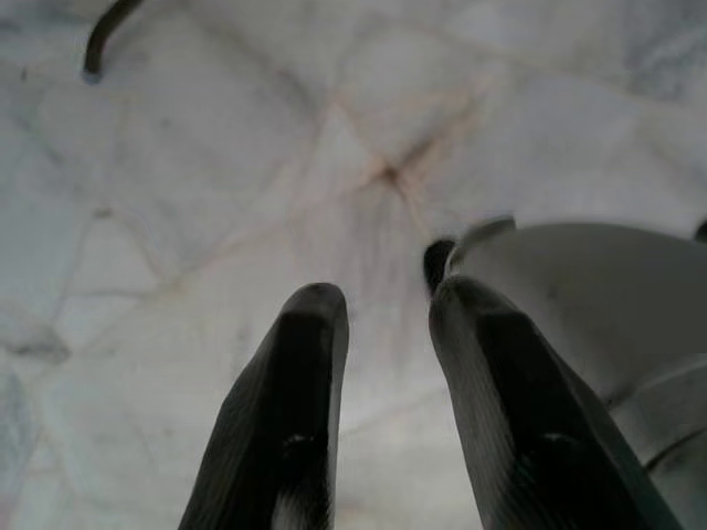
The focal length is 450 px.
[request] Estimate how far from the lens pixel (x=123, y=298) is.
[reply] ~709 mm.
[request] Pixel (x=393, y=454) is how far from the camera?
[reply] ~659 mm.
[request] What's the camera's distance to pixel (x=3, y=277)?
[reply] ~756 mm.
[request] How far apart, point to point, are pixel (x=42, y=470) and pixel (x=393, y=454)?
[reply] ~583 mm.
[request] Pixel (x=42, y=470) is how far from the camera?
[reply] ~736 mm.
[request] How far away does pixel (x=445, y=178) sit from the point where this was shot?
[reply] ~651 mm.
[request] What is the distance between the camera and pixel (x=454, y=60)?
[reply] ~653 mm.
